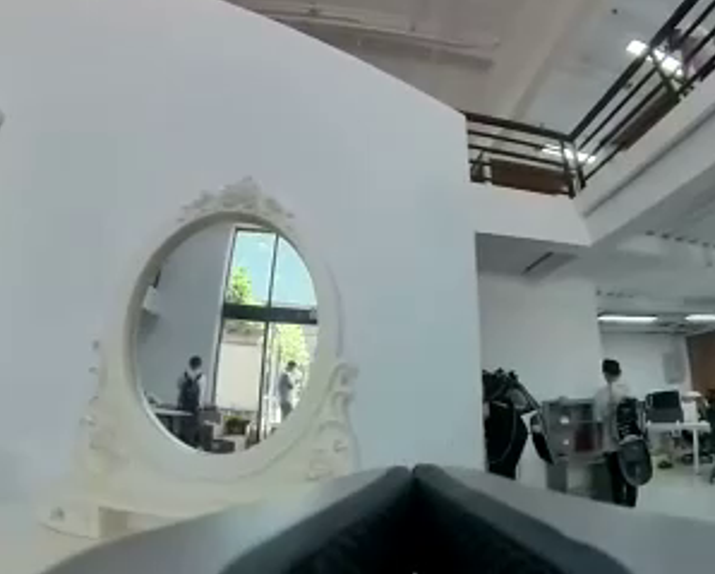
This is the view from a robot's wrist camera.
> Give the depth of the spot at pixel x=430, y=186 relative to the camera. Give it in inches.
40.3 in.
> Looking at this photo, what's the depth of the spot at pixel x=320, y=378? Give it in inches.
30.9 in.
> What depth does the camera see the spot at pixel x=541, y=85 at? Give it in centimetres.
392.8 cm.
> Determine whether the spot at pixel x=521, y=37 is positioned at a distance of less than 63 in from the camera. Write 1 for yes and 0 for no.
0
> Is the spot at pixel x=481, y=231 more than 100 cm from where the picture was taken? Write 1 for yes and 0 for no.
1
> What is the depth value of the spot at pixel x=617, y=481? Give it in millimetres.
2655 mm.
